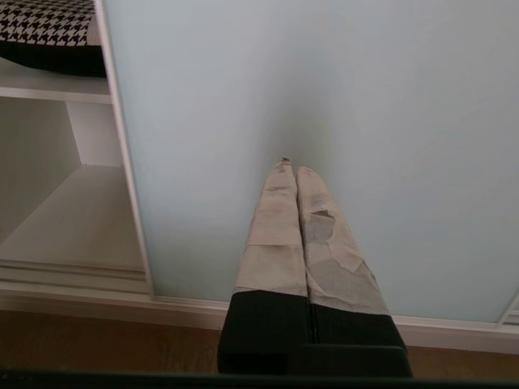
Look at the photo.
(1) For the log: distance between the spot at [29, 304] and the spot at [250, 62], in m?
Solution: About 0.751 m
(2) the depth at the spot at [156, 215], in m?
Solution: About 0.643 m
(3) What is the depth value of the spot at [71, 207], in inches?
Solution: About 39.4 in
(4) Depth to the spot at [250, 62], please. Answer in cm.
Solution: About 47.5 cm
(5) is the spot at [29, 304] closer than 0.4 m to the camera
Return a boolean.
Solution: False
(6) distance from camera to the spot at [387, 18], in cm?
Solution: About 43.0 cm
